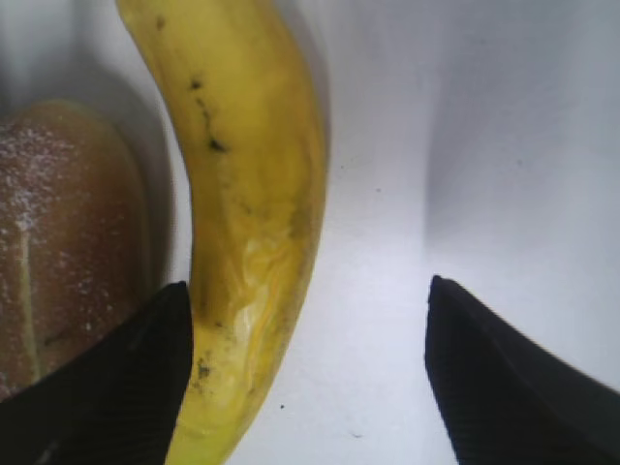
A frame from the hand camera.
Q: So how far away from us is point (17, 321) in this picture? Reply in plain English.
A: 4.9 inches or so.
Q: Compared to point (449, 345), how much farther from the lens is point (545, 241)? Reply in plain English.
A: Something like 1.9 inches.
Q: Can you tell how far point (411, 90) is from the camera? Reply in plain English.
A: I'd say 5.7 inches.
Q: Distance of point (449, 345) relative to point (411, 90)? Reply in plain English.
A: That's roughly 3.1 inches.
Q: Compute the depth of point (556, 170) in camera coordinates. Reply in plain English.
A: The depth is 5.7 inches.
Q: Point (270, 342) vs point (84, 400): is the first one nearer the camera?
A: nope
